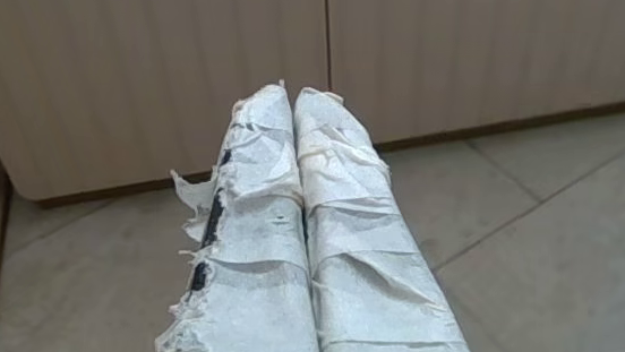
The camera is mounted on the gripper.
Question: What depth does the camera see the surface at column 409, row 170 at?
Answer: From the lens, the surface at column 409, row 170 is about 40.1 inches away.

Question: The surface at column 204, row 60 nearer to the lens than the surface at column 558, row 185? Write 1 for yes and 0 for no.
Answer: 1

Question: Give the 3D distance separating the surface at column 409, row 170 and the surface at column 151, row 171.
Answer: The distance from the surface at column 409, row 170 to the surface at column 151, row 171 is 13.7 inches.

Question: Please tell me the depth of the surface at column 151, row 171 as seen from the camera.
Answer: The surface at column 151, row 171 lies at roughly 37.4 inches from the camera.

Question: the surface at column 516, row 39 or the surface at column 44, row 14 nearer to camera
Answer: The surface at column 516, row 39 and the surface at column 44, row 14 differ in depth, and the closer of them is the surface at column 44, row 14.

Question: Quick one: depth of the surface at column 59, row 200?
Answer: Looking through the camera, the surface at column 59, row 200 is about 39.3 inches away.

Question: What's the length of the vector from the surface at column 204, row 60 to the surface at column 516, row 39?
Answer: The segment joining the surface at column 204, row 60 and the surface at column 516, row 39 has a length of 14.8 inches.

